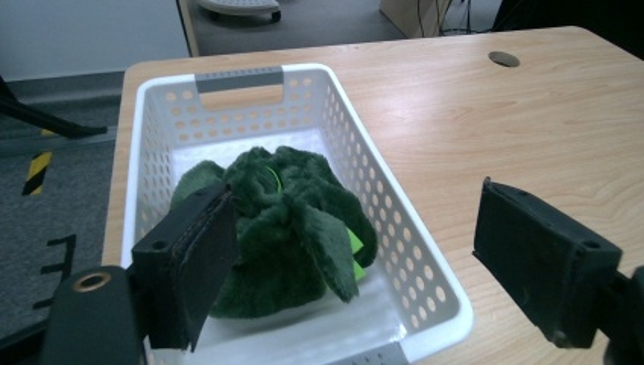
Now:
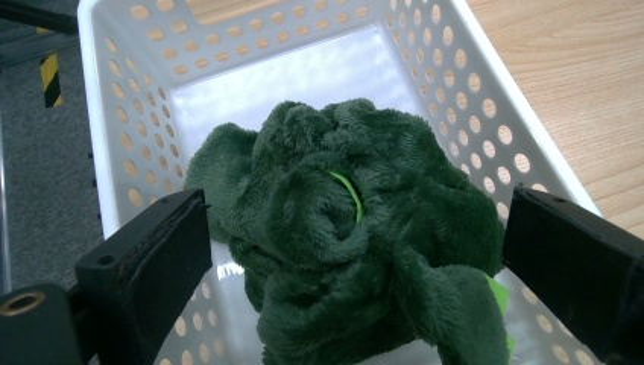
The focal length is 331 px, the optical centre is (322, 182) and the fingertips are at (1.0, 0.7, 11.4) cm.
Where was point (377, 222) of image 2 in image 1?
[287, 190]
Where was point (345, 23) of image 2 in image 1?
[295, 125]
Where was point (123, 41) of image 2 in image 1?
[156, 113]
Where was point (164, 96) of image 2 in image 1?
[168, 151]
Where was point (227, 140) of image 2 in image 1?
[208, 167]
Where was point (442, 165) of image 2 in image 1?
[329, 174]
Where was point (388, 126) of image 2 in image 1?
[302, 154]
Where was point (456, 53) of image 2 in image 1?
[350, 135]
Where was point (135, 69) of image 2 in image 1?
[158, 132]
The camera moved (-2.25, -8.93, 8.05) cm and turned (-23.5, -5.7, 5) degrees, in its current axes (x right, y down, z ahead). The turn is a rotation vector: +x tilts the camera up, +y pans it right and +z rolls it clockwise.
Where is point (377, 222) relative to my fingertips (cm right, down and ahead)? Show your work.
Match in image 1: (287, 190)
Lens distortion: small
Without the rotation = (287, 190) rotated by (23.5, 5.7, -5) degrees = (314, 50)
Parallax in y = 50 - 222 = -172 px
Pixels from centre = 50 - 182 = -132 px
Depth = (focal length * move down - pixels from centre * move ahead) / parallax = (331 * (-8.93) - (-132) * 8.05) / (-172) = (-2955.83 - (-1062.6)) / (-172) = -1893.23 / (-172) = 11.0 cm
Right of the camera = (x - centre x) * depth / focal length = (377 - 322) * 11.0 / 331 = 1.8 cm
Down from the camera = (y - centre y) * depth / focal length = (222 - 182) * 11.0 / 331 = 1.3 cm
From the fingertips = (right, down, depth) - fingertips = (1.8, 1.3, 11.0) - (1.0, 0.7, 11.4) = (0.8, 0.6, -0.4) cm
Between the fingers? yes
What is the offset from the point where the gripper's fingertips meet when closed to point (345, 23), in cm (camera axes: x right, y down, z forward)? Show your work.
Match in image 1: (295, 125)
Lens distortion: small
Without the rotation = (295, 125) rotated by (23.5, 5.7, -5) degrees = (314, -33)
Parallax in y = -33 - 23 = -56 px
Pixels from centre = -33 - 182 = -215 px
Depth = (focal length * move down - pixels from centre * move ahead) / parallax = (331 * (-8.93) - (-215) * 8.05) / (-56) = (-2955.83 - (-1730.75)) / (-56) = -1225.08 / (-56) = 21.9 cm
Right of the camera = (x - centre x) * depth / focal length = (345 - 322) * 21.9 / 331 = 1.5 cm
Down from the camera = (y - centre y) * depth / focal length = (23 - 182) * 21.9 / 331 = -10.5 cm
From the fingertips = (right, down, depth) - fingertips = (1.5, -10.5, 21.9) - (1.0, 0.7, 11.4) = (0.5, -11.2, 10.5) cm
Between the fingers? no
